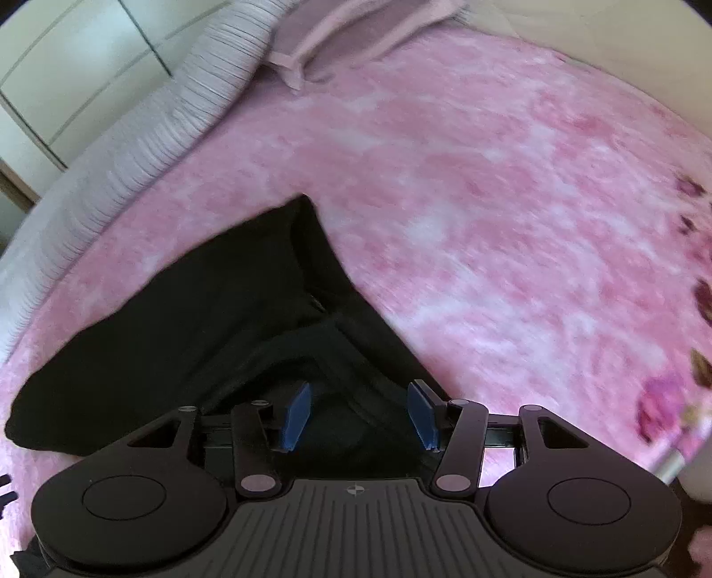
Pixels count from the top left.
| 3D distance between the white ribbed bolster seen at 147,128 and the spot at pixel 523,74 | 71.3cm. |
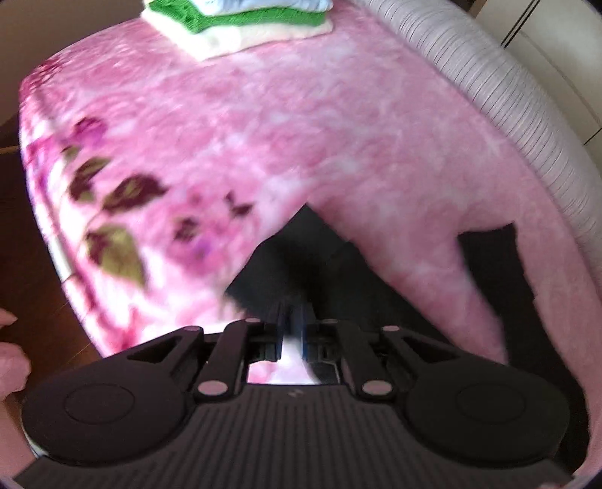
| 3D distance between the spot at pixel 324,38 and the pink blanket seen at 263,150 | 36.6cm. |
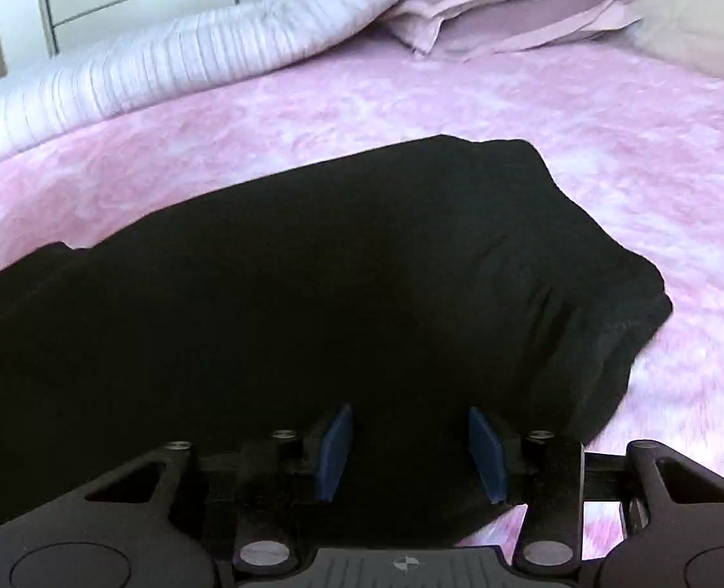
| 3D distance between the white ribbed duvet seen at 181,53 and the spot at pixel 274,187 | 60.5cm. |
